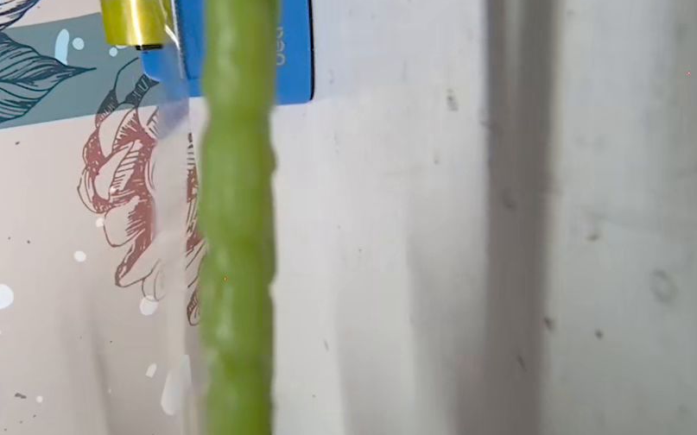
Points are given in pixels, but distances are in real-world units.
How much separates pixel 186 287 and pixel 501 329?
51.0 centimetres

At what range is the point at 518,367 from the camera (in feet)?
0.394

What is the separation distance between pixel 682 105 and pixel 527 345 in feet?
0.171

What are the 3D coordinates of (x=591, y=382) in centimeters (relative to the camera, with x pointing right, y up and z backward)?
(3.6, -2.3, -10.3)

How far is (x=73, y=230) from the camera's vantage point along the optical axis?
0.531m

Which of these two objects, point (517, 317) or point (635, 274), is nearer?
point (635, 274)

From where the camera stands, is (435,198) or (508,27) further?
(435,198)

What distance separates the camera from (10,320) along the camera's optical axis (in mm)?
532

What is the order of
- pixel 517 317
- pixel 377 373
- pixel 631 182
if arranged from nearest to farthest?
pixel 631 182 < pixel 517 317 < pixel 377 373

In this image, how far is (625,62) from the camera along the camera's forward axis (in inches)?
3.23

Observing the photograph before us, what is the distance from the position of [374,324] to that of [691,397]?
0.103 meters

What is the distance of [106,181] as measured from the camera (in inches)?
20.82

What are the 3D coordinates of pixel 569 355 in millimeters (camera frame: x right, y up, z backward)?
(34, -20, -106)

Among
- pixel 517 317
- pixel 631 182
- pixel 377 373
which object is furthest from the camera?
pixel 377 373

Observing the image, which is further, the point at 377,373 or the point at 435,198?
the point at 377,373

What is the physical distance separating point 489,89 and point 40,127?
0.495 meters

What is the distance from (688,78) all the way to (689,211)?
15 millimetres

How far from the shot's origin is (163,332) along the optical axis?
0.596m

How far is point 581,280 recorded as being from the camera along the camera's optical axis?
0.326 feet

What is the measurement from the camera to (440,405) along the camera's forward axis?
0.502ft

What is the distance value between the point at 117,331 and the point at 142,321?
0.086 feet

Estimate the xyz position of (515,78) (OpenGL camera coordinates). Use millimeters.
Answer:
(26, 22, -102)

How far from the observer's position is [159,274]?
57.6 cm
